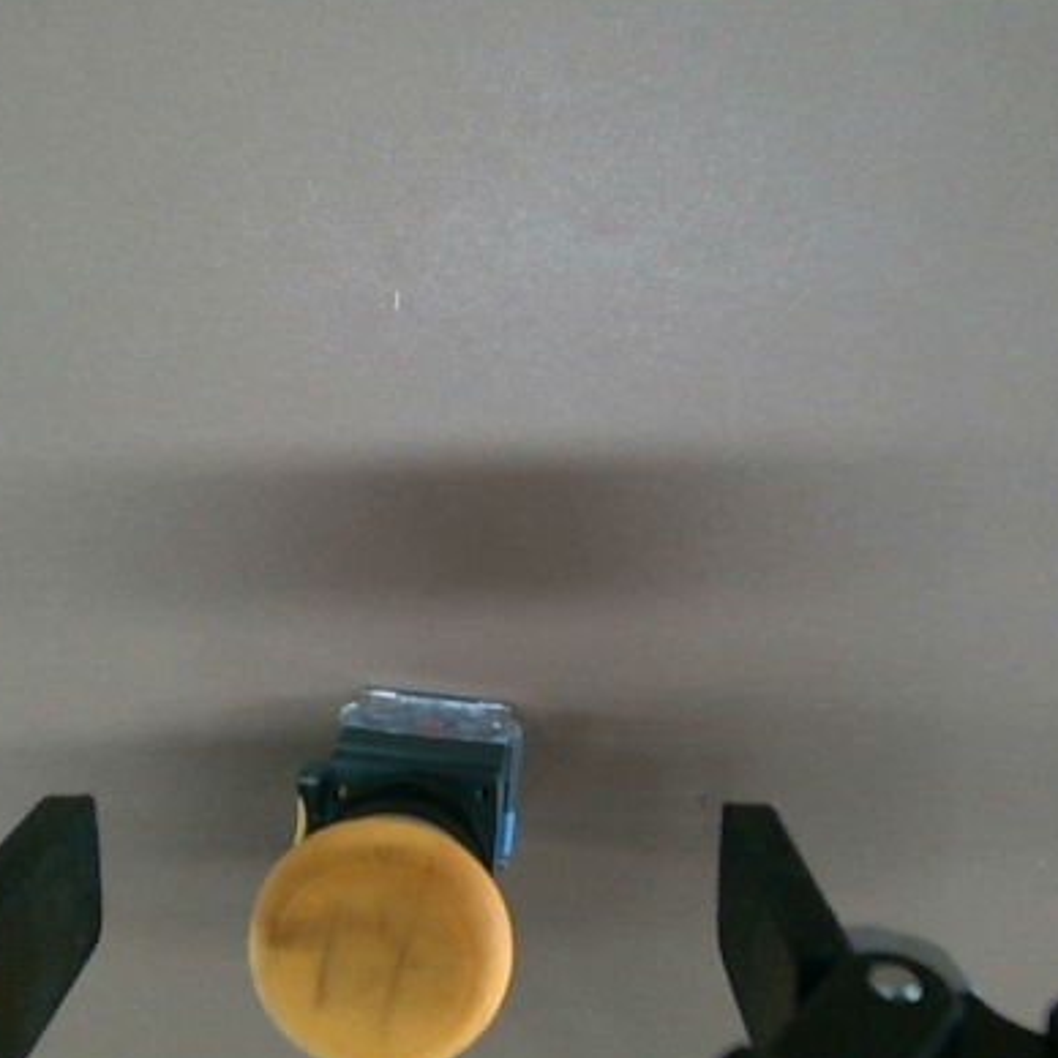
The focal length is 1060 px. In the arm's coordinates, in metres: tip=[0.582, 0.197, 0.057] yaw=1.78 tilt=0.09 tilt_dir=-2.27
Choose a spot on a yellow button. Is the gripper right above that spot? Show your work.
Yellow button: at (383, 931)
Going straight down, the gripper lands at: (420, 830)
Gap right in the image ≈ -0.004 m
Gap up in the image ≈ -0.010 m
Image right, in the arm's axes = (cos(yaw), sin(yaw)) = (cos(1.78), sin(1.78)) = (-0.208, 0.978)
Image up, in the arm's axes = (-sin(yaw), cos(yaw)) = (-0.978, -0.208)
Move = gap right * image right + gap up * image up = -0.004 * (-0.208, 0.978) + (-0.010) * (-0.978, -0.208) = (0.011, -0.002) m
New position = tip + move = (0.582, 0.197) + (0.011, -0.002) = (0.593, 0.195) m
Length of the move = sqrt(0.011^2 + (-0.002)^2) = 0.011 m
Lined up (within 0.02 m)? 0.011 < 0.02, so yes
